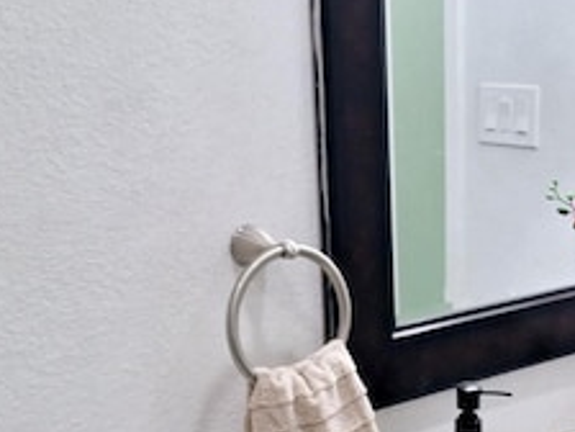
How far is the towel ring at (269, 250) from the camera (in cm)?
112.5
